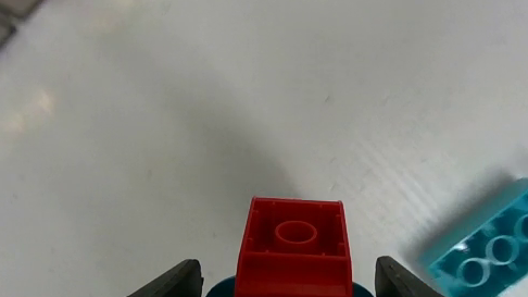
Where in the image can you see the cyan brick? (503,244)
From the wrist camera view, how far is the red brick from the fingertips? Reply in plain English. Approximately 3.7 centimeters.
